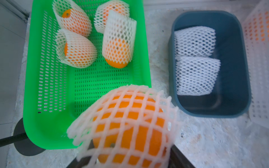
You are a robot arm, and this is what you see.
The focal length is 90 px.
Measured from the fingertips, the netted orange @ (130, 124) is 1.3 inches away.
